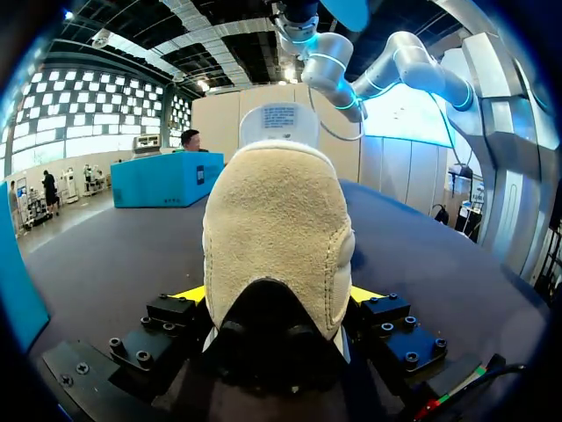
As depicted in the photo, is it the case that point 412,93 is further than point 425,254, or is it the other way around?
point 412,93

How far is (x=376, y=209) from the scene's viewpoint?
1.418 ft

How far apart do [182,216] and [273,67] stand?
19.861 feet

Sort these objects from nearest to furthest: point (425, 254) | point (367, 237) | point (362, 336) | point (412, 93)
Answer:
point (362, 336) → point (425, 254) → point (367, 237) → point (412, 93)

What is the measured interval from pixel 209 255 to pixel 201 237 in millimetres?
216

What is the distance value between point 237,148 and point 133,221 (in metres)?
2.291

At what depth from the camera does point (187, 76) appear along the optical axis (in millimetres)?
4308

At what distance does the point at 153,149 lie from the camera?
9.411 feet

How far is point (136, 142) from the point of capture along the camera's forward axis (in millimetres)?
2548

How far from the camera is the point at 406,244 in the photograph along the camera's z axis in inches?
9.56

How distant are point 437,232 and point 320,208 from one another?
383 millimetres

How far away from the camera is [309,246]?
0.071 meters

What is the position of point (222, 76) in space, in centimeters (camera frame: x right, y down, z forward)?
(-183.0, -448.5, 454.0)

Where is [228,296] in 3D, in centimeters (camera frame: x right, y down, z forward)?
(-2.2, 3.5, 7.2)

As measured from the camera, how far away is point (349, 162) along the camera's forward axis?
208.8cm

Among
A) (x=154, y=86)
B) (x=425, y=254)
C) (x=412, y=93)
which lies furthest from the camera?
(x=154, y=86)

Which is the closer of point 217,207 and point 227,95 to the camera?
point 217,207

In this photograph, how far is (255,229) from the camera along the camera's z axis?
7.1cm

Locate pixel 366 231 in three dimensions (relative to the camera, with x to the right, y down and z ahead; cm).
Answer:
(15.2, 2.8, 29.8)

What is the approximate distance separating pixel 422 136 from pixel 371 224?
5.874 feet

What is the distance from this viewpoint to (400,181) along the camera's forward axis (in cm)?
208.7

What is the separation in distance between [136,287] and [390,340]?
21.5 cm

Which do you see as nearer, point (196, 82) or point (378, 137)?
point (378, 137)
